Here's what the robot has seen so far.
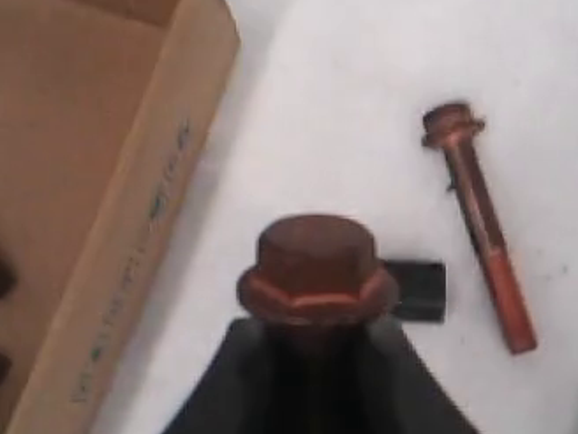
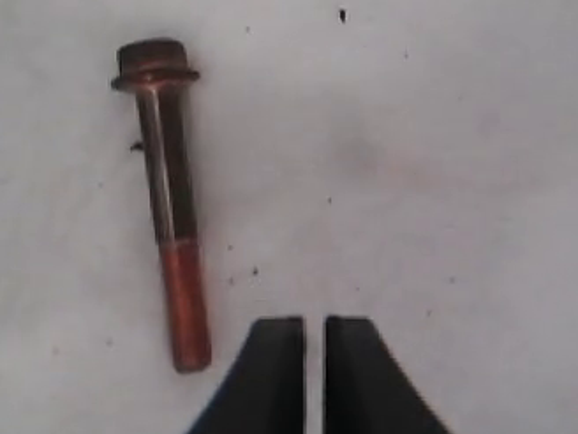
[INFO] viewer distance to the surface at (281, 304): 8.6 inches.
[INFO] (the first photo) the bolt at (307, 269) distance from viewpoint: 3.9 inches.
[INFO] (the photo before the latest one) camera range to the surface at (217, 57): 10.9 inches.
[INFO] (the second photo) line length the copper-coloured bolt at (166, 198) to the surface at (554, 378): 4.4 inches.
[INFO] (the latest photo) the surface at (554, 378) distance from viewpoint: 9.1 inches.
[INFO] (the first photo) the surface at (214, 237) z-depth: 11.2 inches.
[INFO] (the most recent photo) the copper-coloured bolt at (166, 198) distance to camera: 8.2 inches.
